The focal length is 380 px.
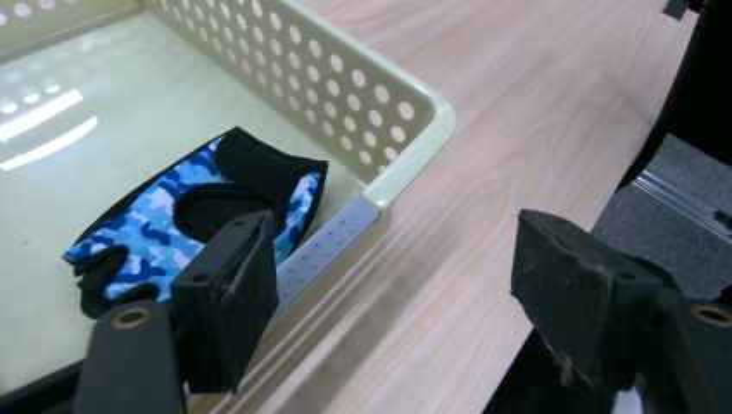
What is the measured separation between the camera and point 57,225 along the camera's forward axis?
0.19m

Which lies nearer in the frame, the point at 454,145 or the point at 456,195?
the point at 456,195

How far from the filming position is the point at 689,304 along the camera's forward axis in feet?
0.20

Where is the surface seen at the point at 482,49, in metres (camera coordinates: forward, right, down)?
(0.342, 0.109, -0.145)

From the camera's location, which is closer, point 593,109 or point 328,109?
point 328,109

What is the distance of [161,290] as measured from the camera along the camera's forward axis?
16.1cm

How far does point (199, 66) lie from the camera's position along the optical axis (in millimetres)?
268

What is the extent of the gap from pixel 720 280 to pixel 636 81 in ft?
3.92

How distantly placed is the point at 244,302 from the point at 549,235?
66mm

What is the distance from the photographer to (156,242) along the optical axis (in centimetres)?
17.2

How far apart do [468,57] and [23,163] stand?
32.9cm

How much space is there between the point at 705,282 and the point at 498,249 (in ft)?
4.33

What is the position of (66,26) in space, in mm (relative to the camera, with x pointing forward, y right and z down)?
(264, -212, -128)

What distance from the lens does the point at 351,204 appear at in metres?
0.13

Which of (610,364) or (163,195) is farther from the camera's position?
(163,195)

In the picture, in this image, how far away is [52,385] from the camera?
5.7cm

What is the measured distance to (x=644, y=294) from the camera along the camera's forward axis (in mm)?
63

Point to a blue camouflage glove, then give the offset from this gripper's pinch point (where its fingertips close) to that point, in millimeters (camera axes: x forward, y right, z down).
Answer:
(194, 214), offset (75, -96, -2)
